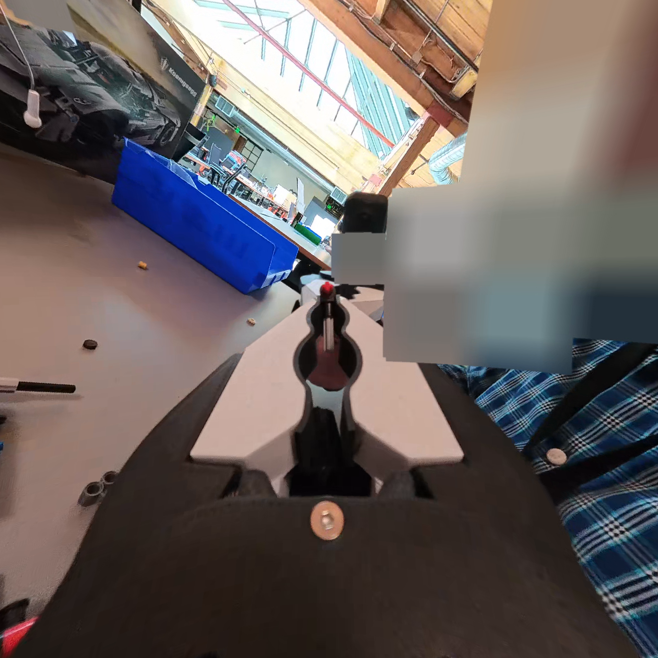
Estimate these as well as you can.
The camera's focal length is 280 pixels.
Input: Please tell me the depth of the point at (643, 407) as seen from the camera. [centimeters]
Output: 15.9 cm
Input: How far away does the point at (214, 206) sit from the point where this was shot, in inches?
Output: 17.1 in
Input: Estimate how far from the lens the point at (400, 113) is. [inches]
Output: 168.0 in
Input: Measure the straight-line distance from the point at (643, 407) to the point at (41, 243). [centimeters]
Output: 48.6 cm
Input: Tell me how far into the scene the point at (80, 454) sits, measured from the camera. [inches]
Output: 5.7 in
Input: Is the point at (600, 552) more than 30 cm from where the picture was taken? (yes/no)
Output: No
